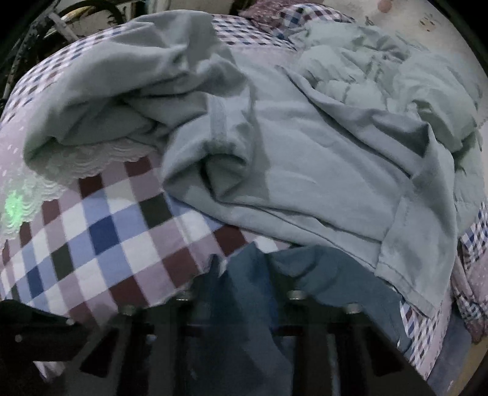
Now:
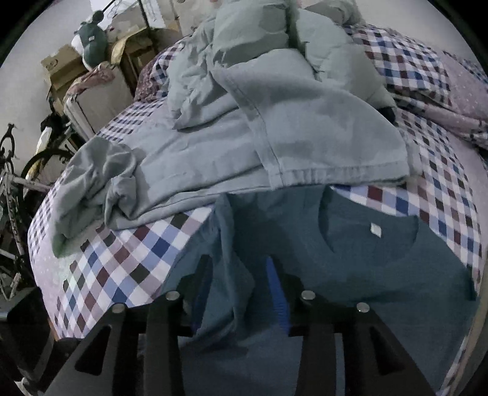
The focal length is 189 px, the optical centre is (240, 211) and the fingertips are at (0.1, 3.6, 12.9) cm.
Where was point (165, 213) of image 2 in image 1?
[284, 234]
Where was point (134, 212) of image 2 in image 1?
[230, 193]
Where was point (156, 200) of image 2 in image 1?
[279, 203]
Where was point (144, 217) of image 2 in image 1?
[246, 214]
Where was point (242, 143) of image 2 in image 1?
[383, 210]
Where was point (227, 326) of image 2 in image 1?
out of view
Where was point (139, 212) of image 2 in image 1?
[240, 200]
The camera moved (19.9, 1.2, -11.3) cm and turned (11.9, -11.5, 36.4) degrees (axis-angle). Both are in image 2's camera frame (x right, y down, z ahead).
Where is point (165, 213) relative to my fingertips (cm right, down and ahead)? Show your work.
Same point in image 1: (284, 234)
Lens distortion: small
Corrected for the turn = (284, 234) rotated by (-11.9, 11.5, -36.4) degrees = (345, 229)
Shift in x = 345 - 165 = 180 px
Pixels from centre = 345 - 240 = 105 px
Depth = (focal length * move right - pixels from centre * move ahead) / shift = (189 * 19.9 - 105 * (-11.3)) / 180 = (3761.1 - (-1186.5)) / 180 = 4947.6 / 180 = 27.5 cm
Right of the camera ≈ -11.6 cm
Down from the camera ≈ 0.3 cm
Offset = (right, down, depth) - fingertips = (-11.6, 0.3, 27.5) - (0.1, 3.6, 12.9) = (-11.7, -3.3, 14.6) cm
Would closing now pinch that exact spot? no
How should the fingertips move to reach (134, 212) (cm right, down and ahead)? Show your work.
Same point in image 1: (230, 193)
Lens distortion: too large to triangulate
Depth ≈ 27.2 cm
Right of the camera ≈ -17.3 cm
Down from the camera ≈ 0.2 cm
Offset = (right, down, depth) - fingertips = (-17.3, 0.2, 27.2) - (0.1, 3.6, 12.9) = (-17.4, -3.4, 14.3) cm
Would closing now pinch that exact spot? no
